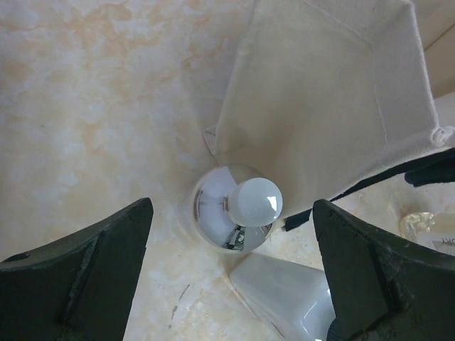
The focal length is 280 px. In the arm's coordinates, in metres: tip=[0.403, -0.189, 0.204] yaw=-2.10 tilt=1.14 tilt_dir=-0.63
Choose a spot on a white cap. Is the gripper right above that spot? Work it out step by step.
White cap: pixel (254, 202)
Going straight down, the gripper lands at: (215, 217)
Offset right in the picture ≈ 0.017 m
Offset up in the picture ≈ 0.005 m
Picture right, in the arm's axes = (cos(yaw), sin(yaw)) = (cos(-2.10), sin(-2.10)) = (-0.505, -0.863)
Picture up, in the arm's axes = (-sin(yaw), cos(yaw)) = (0.863, -0.505)
Move = offset right * picture right + offset up * picture up = 0.017 * (-0.505, -0.863) + 0.005 * (0.863, -0.505) = (-0.004, -0.017) m
New position = tip + move = (0.403, -0.189) + (-0.004, -0.017) = (0.399, -0.206) m
Distance to move = sqrt((-0.004)^2 + (-0.017)^2) = 0.017 m
Lined up (within 0.02 m)? 0.017 < 0.02, so yes
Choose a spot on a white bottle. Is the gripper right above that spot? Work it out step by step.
White bottle: pixel (286, 293)
Going straight down, the gripper lands at: (215, 217)
Offset right in the picture ≈ 0.049 m
Offset up in the picture ≈ -0.052 m
Picture right, in the arm's axes = (cos(yaw), sin(yaw)) = (cos(-2.10), sin(-2.10)) = (-0.505, -0.863)
Picture up, in the arm's axes = (-sin(yaw), cos(yaw)) = (0.863, -0.505)
Move = offset right * picture right + offset up * picture up = 0.049 * (-0.505, -0.863) + (-0.052) * (0.863, -0.505) = (-0.070, -0.016) m
New position = tip + move = (0.403, -0.189) + (-0.070, -0.016) = (0.333, -0.205) m
Distance to move = sqrt((-0.070)^2 + (-0.016)^2) = 0.072 m
Lined up (within 0.02 m)? 0.072 >= 0.02, so no
